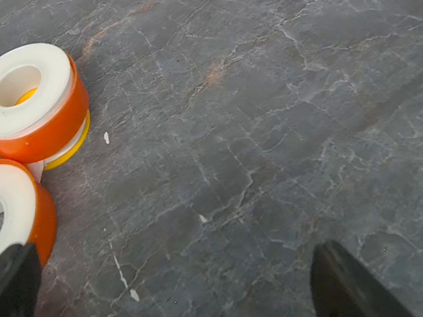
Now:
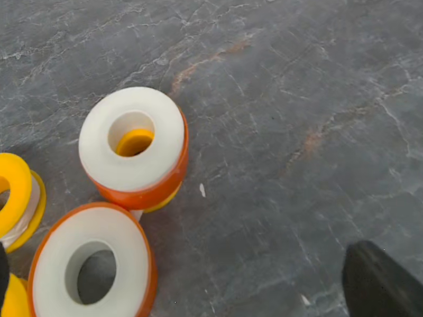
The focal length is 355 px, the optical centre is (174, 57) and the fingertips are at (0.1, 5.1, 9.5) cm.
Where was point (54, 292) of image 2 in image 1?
out of view
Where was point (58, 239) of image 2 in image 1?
out of view
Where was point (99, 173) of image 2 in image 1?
out of view
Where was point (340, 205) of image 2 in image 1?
[239, 125]
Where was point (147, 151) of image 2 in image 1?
[32, 97]
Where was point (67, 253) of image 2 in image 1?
out of view
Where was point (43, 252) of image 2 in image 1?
out of view
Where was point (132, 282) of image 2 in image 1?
[18, 226]
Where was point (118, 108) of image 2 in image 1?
[8, 66]
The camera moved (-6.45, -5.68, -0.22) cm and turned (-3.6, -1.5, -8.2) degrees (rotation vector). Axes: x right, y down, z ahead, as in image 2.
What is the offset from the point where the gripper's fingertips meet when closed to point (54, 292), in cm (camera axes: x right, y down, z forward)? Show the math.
In image 1: out of view, so can't triangulate
Estimated depth ≈ 19.9 cm
Right of the camera ≈ -6.7 cm
Down from the camera ≈ 12.3 cm
From the fingertips = (right, down, depth) - fingertips = (-6.7, 12.3, 19.9) - (0.1, 5.1, 9.5) = (-6.8, 7.2, 10.4) cm
Would closing now pinch that exact spot? no
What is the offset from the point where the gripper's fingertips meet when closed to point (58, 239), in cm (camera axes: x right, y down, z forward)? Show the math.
In image 1: out of view, so can't triangulate
Estimated depth ≈ 21.6 cm
Right of the camera ≈ -7.0 cm
Down from the camera ≈ 10.3 cm
From the fingertips = (right, down, depth) - fingertips = (-7.0, 10.3, 21.6) - (0.1, 5.1, 9.5) = (-7.1, 5.2, 12.1) cm
Would closing now pinch that exact spot? no
